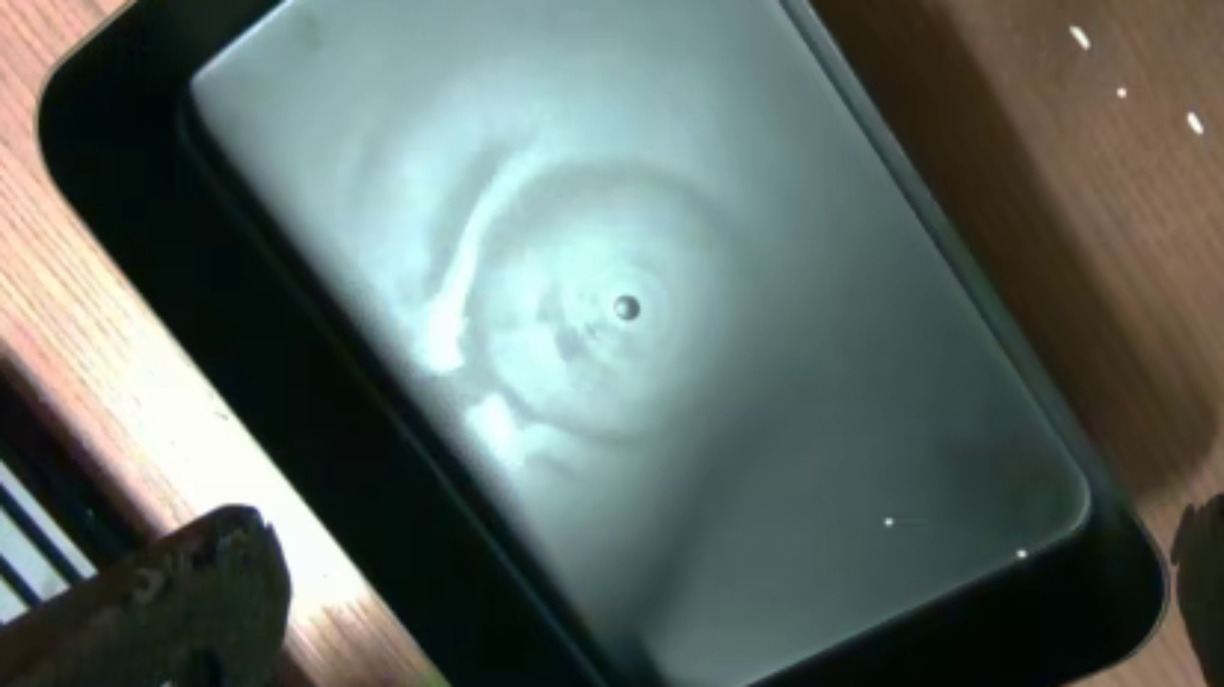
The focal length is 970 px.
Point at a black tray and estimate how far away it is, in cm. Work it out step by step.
Position in the image: (703, 481)
Endpoints: (307, 499), (884, 126)
Size in the image = √((884 − 307)² + (499 − 126)²) = 687 px
Actual size ≈ 18.6 cm
Distance = focal length × actual size ÷ size in the image = 970 × 18.6 ÷ 687 = 26.3 cm
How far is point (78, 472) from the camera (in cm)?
31.8
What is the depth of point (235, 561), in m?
0.091
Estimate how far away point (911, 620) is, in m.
0.286
